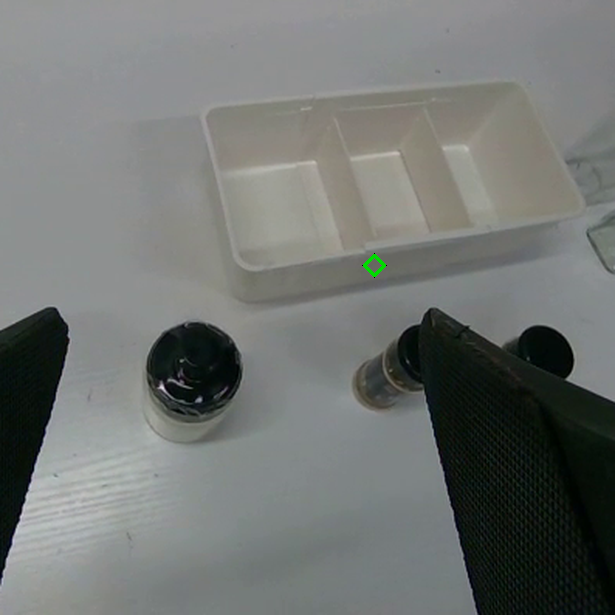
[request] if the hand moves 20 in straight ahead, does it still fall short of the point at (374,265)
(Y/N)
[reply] N.
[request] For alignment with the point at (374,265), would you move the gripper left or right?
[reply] Right.
